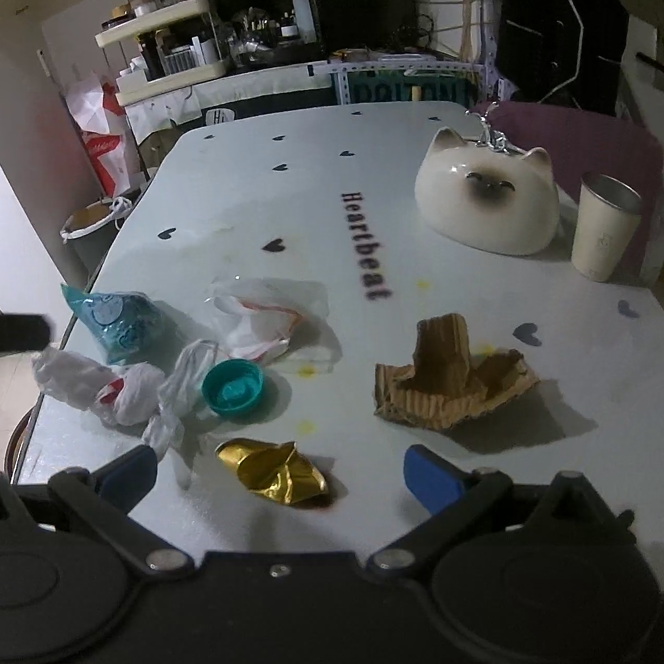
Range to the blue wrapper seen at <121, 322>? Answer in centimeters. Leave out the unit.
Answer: 31.5
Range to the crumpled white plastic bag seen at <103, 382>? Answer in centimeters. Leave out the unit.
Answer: 29.1
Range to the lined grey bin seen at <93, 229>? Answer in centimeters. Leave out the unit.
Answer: 110.0
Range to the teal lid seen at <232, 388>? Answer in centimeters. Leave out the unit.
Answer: 31.0
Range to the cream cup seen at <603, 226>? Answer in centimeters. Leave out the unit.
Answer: 27.2
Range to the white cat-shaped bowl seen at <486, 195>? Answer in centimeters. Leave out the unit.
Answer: 33.0
